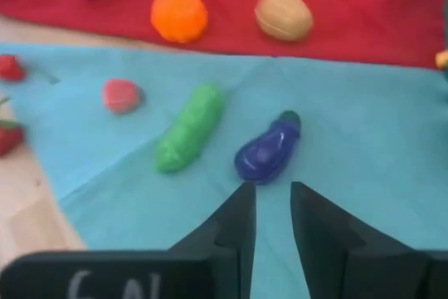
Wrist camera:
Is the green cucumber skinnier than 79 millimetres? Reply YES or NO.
YES
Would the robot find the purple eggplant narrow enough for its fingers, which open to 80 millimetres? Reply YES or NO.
YES
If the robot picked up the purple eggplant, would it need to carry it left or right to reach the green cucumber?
Left
